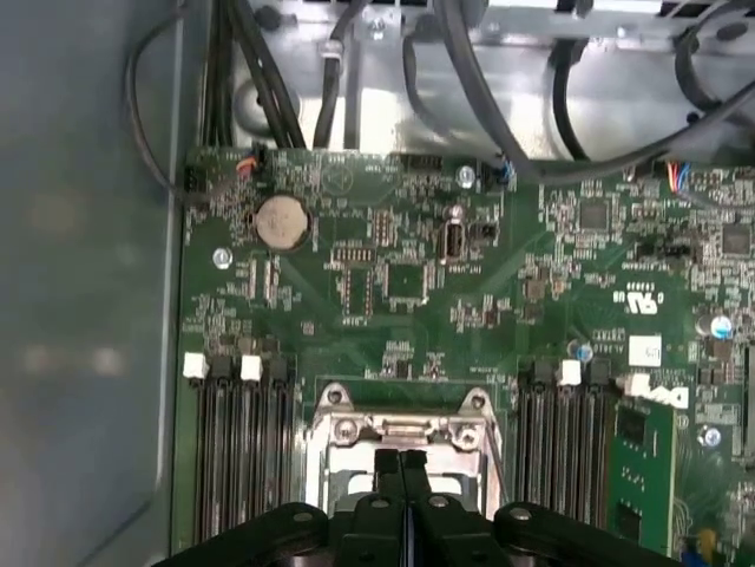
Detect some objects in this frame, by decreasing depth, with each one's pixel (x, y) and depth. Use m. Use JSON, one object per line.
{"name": "black cable", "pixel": [332, 75], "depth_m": 0.200}
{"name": "black cable", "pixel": [268, 102], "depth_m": 0.194}
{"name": "black cable", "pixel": [565, 54], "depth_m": 0.192}
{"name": "black cable", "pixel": [254, 34], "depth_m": 0.190}
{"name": "green circuit board", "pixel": [408, 282], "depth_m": 0.184}
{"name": "black memory slot", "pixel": [286, 402], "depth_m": 0.181}
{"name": "black memory slot", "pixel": [199, 481], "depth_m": 0.181}
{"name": "black memory slot", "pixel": [260, 448], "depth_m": 0.181}
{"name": "black memory slot", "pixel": [234, 432], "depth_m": 0.181}
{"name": "black memory slot", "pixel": [565, 434], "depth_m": 0.180}
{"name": "black memory slot", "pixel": [577, 398], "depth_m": 0.178}
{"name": "black memory slot", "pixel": [210, 389], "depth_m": 0.178}
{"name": "black memory slot", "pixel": [602, 399], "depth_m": 0.178}
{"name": "black cable", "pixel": [688, 80], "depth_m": 0.174}
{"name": "black cable", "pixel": [460, 50], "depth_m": 0.122}

